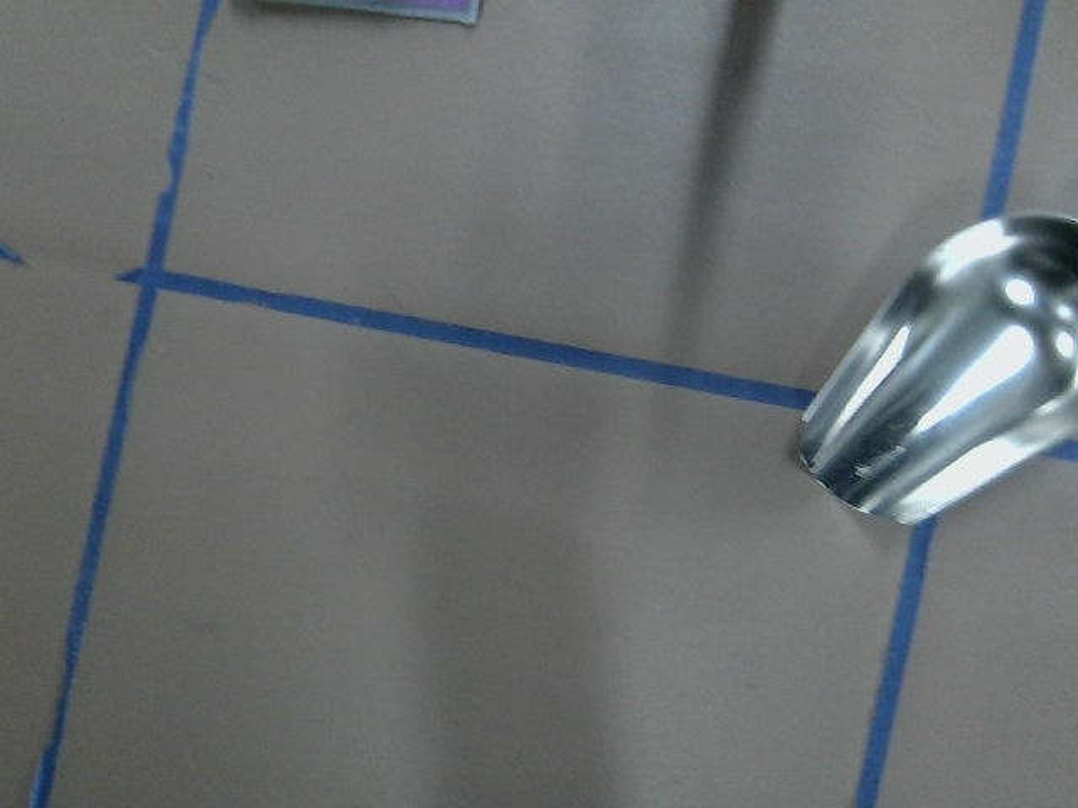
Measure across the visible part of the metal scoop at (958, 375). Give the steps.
Physical size ~ 9.5 cm
Edges: (906, 281), (1010, 470)
Size in pixels = sqrt((1010 - 906)**2 + (470 - 281)**2) = 216 px
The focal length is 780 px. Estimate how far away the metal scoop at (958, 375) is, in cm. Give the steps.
Distance = focal length * physical size / size in pixels = 780 * 9.5 / 216 = 34.3 cm
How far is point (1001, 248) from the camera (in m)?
0.331
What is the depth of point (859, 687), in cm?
36.7
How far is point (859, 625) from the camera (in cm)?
36.7
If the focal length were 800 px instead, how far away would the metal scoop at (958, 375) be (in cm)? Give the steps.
Distance = focal length * physical size / size in pixels = 800 * 9.5 / 216 = 35.2 cm
